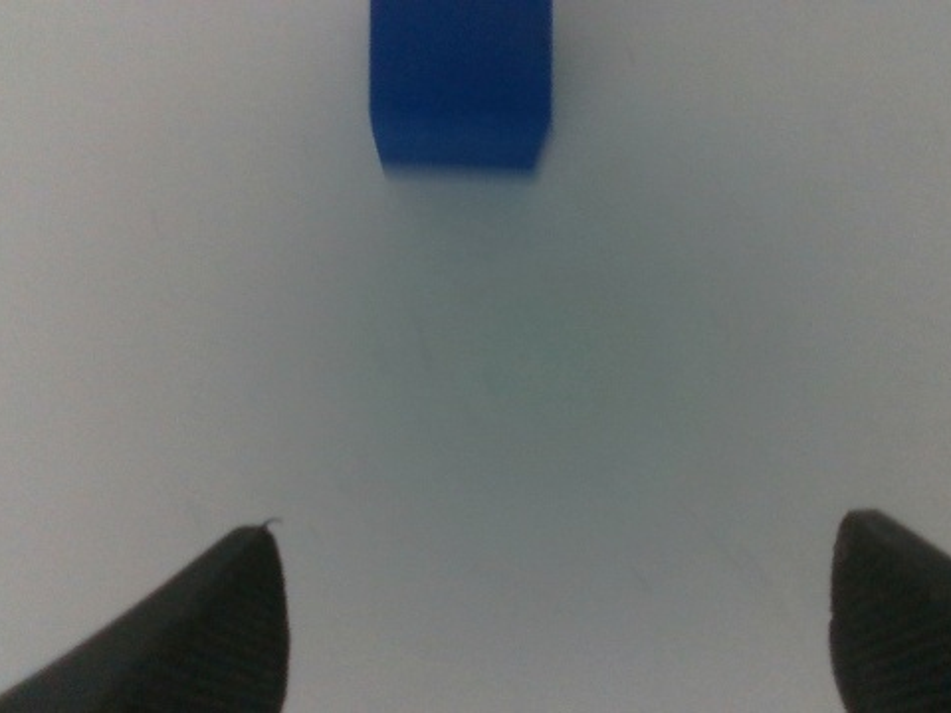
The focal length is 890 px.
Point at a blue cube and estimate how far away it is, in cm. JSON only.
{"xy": [458, 50], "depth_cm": 25.4}
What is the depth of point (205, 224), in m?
0.292
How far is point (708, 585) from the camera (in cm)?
30.1
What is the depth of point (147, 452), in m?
0.287
